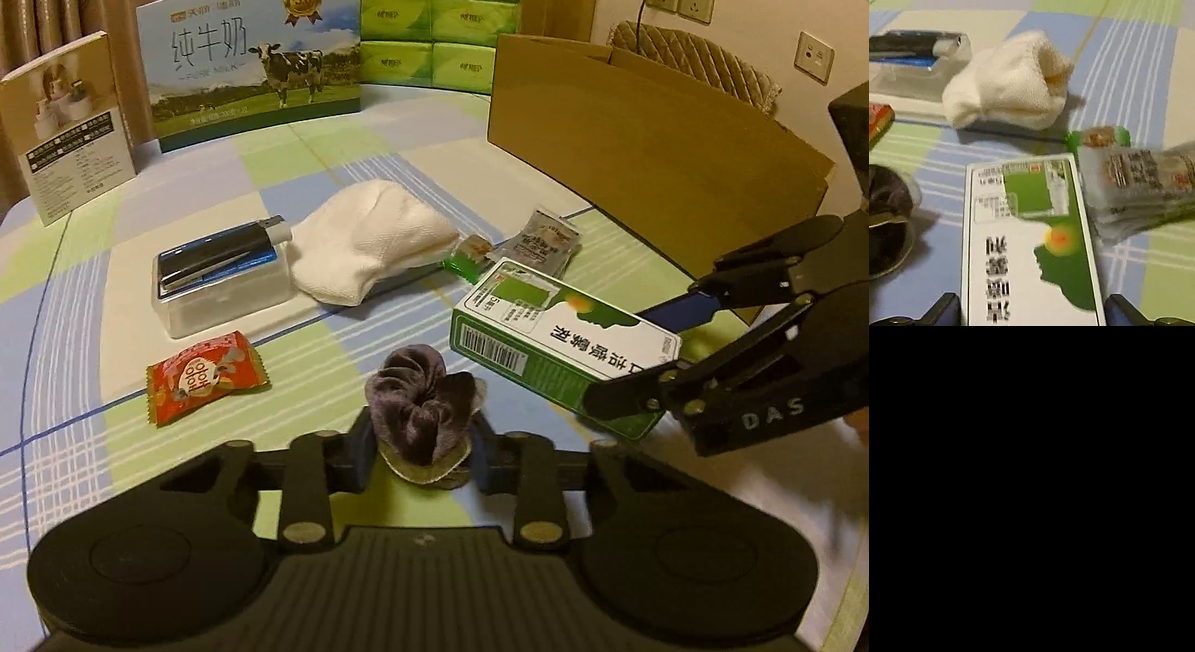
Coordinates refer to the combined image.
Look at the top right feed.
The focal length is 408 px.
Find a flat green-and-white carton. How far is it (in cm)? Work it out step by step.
Location: (1034, 264)
Edges: (961, 291), (1096, 273)
Apparent size = √((1096 - 961)² + (291 - 273)²) = 136 px
Real size ≈ 4.8 cm
Distance from the camera = focal length · real size / apparent size = 408 · 4.8 / 136 = 14.4 cm
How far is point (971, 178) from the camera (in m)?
0.176
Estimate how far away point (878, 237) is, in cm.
18.2
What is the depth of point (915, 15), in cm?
38.4
